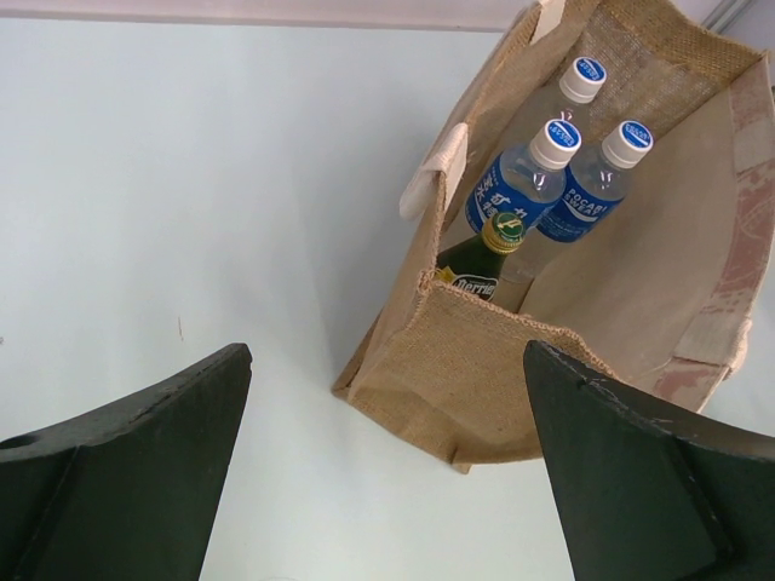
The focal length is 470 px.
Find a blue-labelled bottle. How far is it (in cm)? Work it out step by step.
Position in the image: (523, 182)
Opposite edges: (490, 167), (540, 217)
Size in pixels = sqrt((540 - 490)**2 + (217 - 167)**2) = 71 px
Real size ~ 5.6 cm
Distance = focal length * real size / size in pixels = 470 * 5.6 / 71 = 37.1 cm
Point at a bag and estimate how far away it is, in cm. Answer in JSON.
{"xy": [647, 299], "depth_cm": 33.8}
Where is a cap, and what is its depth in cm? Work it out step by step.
Position in the image: (631, 139)
Opposite edges: (610, 161), (645, 126)
Size in pixels = sqrt((645 - 610)**2 + (161 - 126)**2) = 49 px
Real size ~ 3.5 cm
Distance = focal length * real size / size in pixels = 470 * 3.5 / 49 = 33.6 cm
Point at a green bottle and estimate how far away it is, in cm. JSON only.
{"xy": [469, 265], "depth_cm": 35.4}
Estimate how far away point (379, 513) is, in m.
0.408
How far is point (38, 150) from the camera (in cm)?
46.0
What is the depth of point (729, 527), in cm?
6.0
